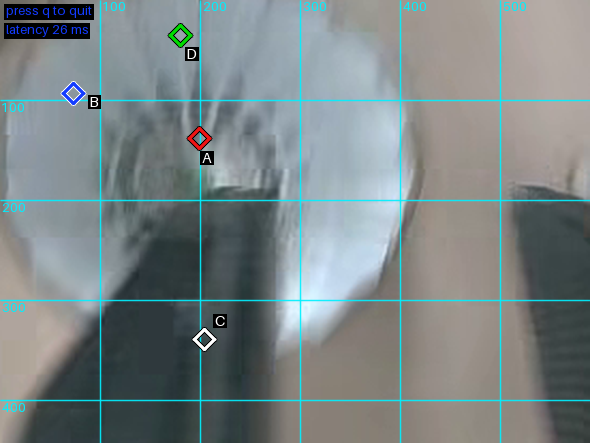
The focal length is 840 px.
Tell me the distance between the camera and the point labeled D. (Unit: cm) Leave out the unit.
14.3

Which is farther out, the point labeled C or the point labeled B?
point labeled B

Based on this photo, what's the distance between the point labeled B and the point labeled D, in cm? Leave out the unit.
2.0

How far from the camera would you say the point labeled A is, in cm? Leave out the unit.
14.9

